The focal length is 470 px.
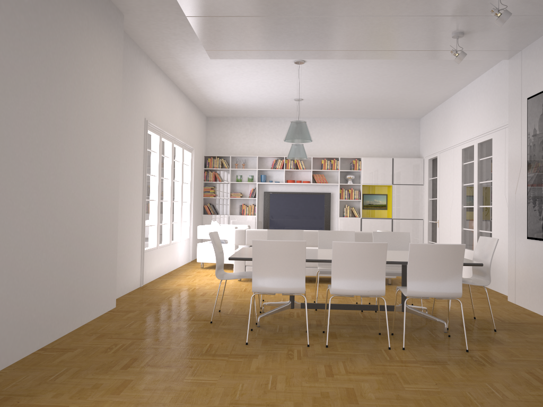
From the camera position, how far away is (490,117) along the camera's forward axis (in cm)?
751

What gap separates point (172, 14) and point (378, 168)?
23.1 feet

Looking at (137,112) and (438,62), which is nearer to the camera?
(137,112)

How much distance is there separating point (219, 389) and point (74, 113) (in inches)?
114

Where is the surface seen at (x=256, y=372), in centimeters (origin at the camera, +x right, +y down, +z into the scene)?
(-11, 131, 344)

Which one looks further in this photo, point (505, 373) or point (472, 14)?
point (472, 14)

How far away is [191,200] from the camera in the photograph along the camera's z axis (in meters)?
10.3

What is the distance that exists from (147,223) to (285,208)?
189 inches

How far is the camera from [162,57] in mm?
7255

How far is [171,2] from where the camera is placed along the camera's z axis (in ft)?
17.4

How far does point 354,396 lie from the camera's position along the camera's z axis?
9.96 feet

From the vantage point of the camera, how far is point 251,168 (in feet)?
38.8

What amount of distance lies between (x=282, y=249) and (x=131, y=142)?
339 cm

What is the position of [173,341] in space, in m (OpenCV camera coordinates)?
(-0.87, 1.32, 4.20)

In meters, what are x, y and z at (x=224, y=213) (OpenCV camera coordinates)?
(-1.18, 0.49, 11.82)

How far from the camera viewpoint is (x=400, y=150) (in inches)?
462

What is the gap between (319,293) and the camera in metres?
6.68

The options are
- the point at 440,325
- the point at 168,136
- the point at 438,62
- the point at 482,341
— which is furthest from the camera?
the point at 168,136

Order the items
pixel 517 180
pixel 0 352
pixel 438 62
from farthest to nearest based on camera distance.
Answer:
1. pixel 438 62
2. pixel 517 180
3. pixel 0 352

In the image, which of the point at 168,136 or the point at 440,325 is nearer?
the point at 440,325

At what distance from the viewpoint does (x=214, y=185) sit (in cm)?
1186

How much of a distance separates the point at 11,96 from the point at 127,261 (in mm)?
3403

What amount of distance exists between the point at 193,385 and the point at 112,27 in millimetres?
4034
